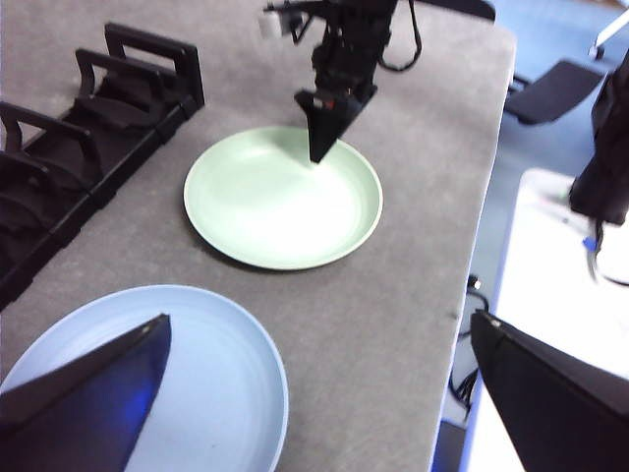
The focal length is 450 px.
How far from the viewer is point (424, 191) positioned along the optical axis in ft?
1.651

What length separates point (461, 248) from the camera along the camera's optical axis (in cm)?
45.4

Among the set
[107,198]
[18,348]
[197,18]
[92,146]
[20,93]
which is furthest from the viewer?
[197,18]

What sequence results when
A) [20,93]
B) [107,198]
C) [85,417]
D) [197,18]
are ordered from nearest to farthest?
[85,417] → [107,198] → [20,93] → [197,18]

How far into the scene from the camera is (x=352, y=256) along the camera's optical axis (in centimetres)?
43.7

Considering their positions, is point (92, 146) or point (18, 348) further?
point (92, 146)

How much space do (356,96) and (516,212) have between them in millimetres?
216

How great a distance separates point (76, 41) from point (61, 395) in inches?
27.64

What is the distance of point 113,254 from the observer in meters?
0.418

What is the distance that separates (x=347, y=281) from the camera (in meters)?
0.418

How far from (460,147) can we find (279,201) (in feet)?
0.802

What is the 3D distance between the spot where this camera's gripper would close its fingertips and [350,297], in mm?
277

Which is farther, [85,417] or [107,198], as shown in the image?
[107,198]

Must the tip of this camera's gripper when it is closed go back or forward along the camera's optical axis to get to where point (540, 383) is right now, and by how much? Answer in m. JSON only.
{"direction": "back", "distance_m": 0.035}

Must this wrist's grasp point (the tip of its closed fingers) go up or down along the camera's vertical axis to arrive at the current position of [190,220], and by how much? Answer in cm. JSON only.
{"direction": "up", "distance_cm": 4.3}

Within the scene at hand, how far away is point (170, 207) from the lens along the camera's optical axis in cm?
45.9

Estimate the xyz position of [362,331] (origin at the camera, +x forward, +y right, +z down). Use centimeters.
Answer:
(38.7, 3.5, 8.3)

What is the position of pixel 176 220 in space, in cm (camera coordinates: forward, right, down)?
(44.9, -14.6, -1.6)

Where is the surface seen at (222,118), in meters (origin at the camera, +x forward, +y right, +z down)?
(0.559, -0.124, -0.148)

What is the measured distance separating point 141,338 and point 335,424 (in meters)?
0.260

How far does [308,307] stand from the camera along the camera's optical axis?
0.397 meters

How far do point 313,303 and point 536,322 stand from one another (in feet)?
0.668

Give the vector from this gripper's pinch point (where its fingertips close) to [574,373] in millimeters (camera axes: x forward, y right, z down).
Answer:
(-40, 52, 1)

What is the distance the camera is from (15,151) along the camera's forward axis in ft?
1.462

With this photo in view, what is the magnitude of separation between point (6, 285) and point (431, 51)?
0.641 m

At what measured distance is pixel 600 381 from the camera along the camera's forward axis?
90 mm

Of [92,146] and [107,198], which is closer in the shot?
[92,146]
